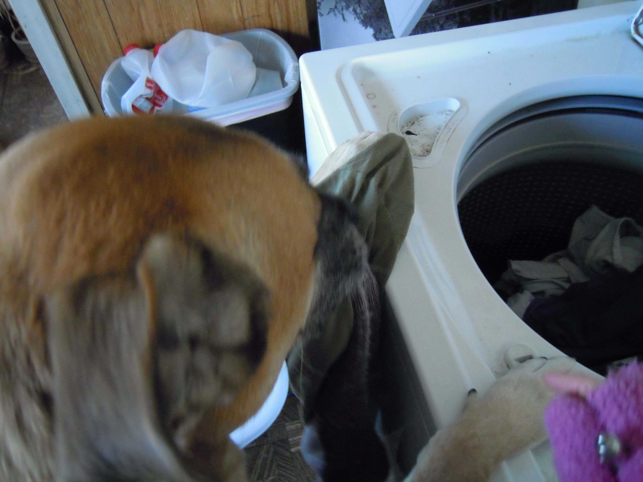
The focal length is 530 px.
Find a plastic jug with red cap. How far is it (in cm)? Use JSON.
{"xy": [142, 84], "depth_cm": 104.7}
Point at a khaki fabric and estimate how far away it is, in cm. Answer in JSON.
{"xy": [381, 229], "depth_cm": 59.0}
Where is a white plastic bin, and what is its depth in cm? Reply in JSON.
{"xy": [232, 111], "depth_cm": 100.4}
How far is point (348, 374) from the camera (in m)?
0.62
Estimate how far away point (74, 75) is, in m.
1.13
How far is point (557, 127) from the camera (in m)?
0.76
